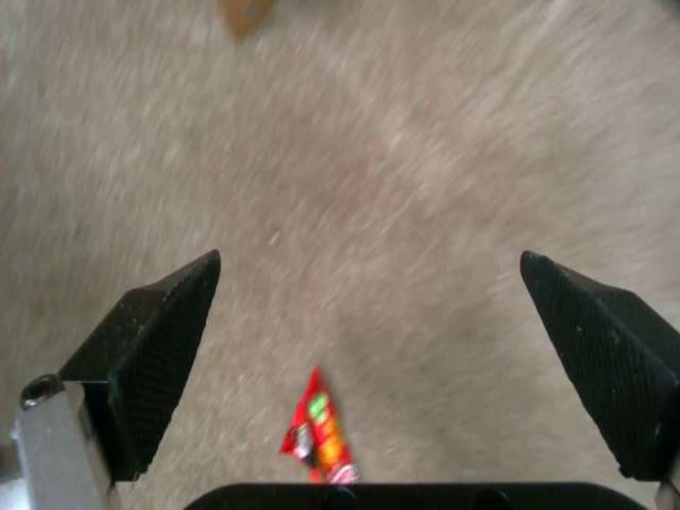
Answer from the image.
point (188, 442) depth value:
29.4 centimeters
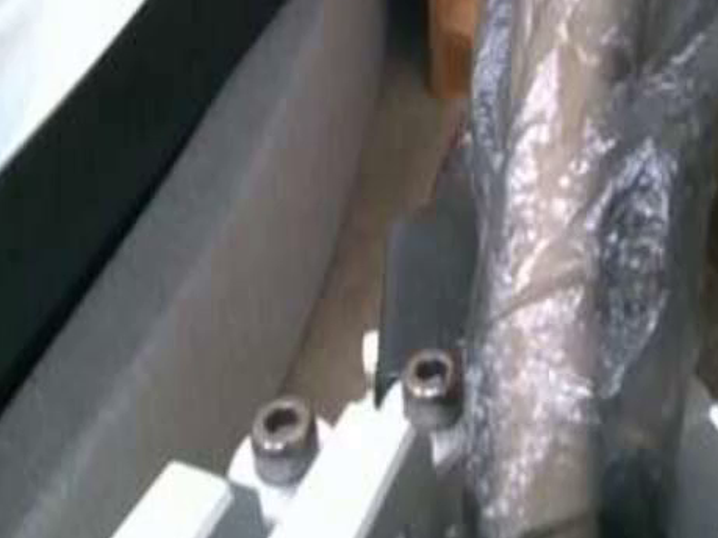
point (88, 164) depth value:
41.9 centimeters
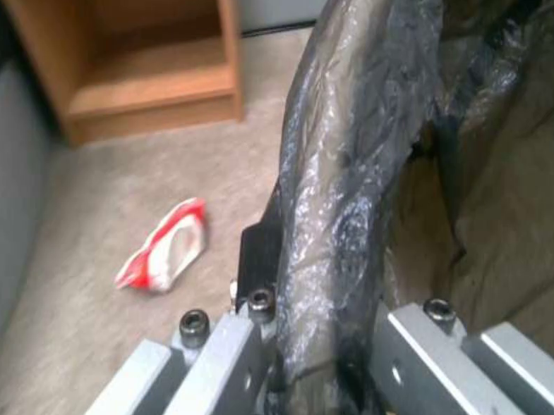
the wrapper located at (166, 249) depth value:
54.0 centimeters
